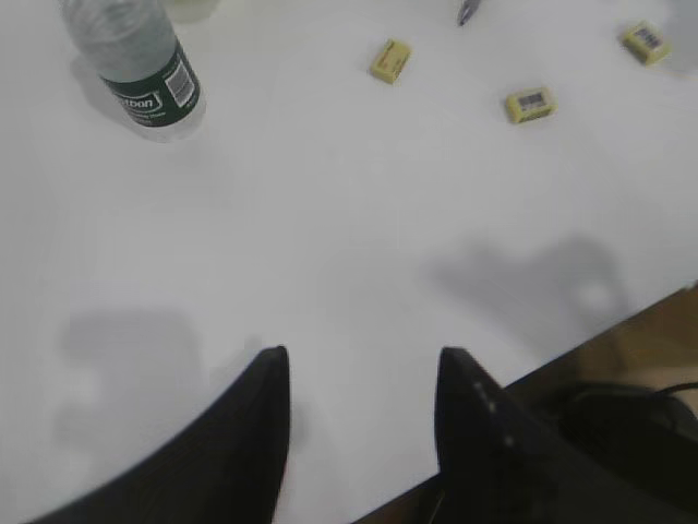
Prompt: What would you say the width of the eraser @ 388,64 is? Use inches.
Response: ~0.8 inches

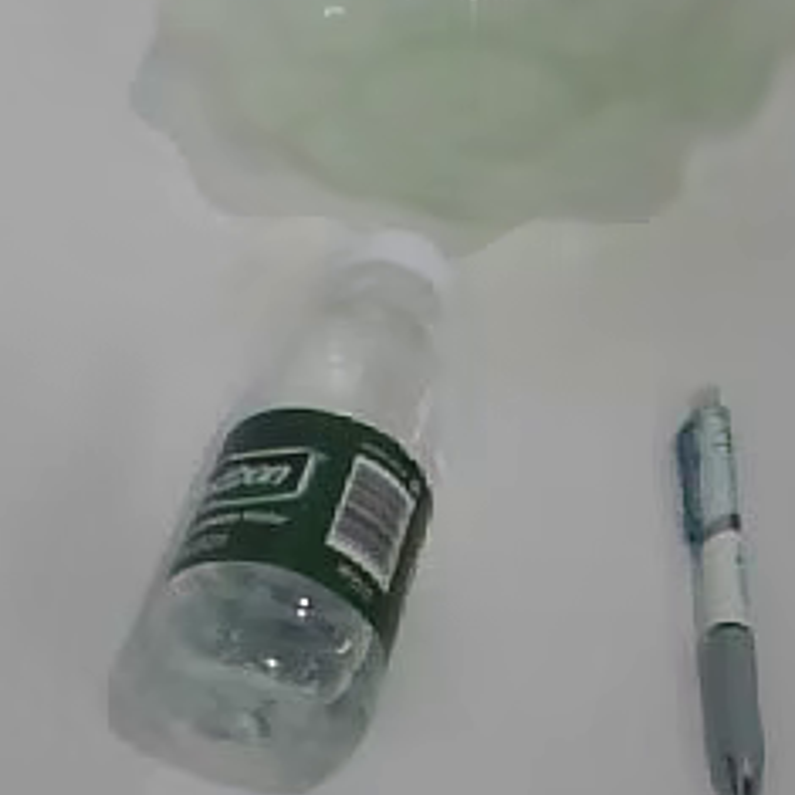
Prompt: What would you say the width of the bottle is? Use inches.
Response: ~2.1 inches

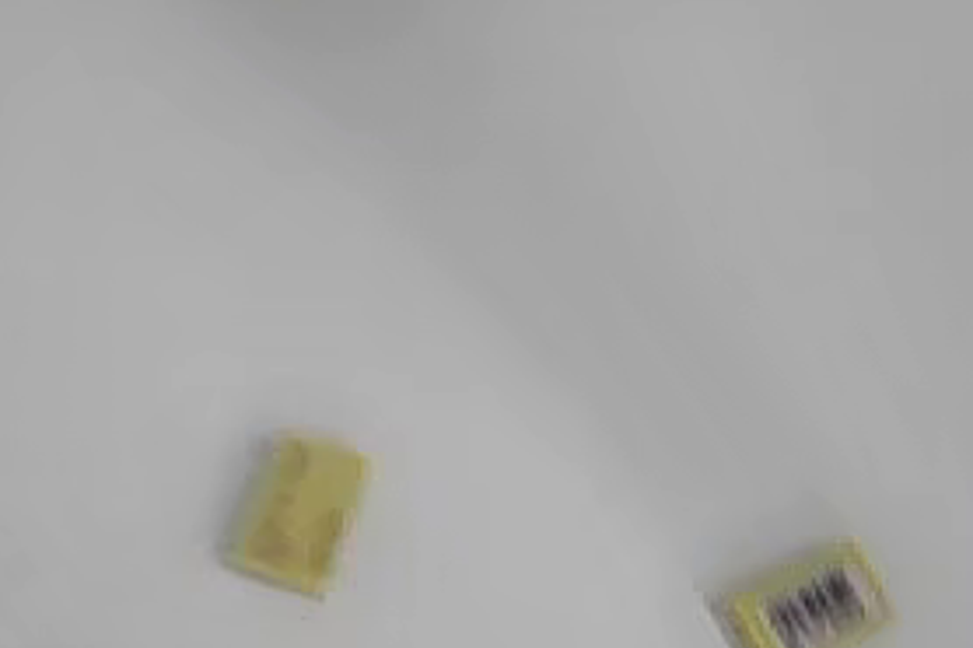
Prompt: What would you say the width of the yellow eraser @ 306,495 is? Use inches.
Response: ~0.9 inches

